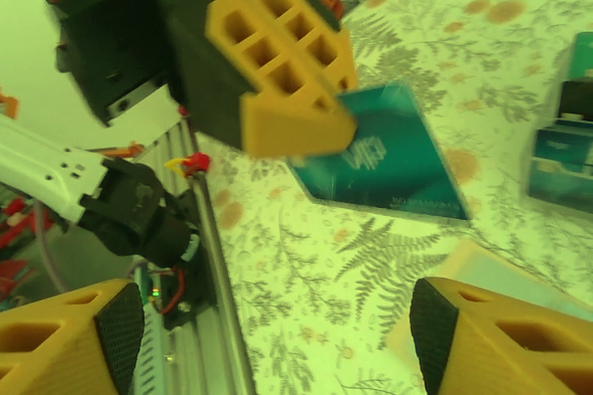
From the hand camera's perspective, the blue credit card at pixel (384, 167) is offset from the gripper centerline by 7 mm up.
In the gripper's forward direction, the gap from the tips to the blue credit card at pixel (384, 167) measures 53 mm.
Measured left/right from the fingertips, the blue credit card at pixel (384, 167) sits 38 mm right.
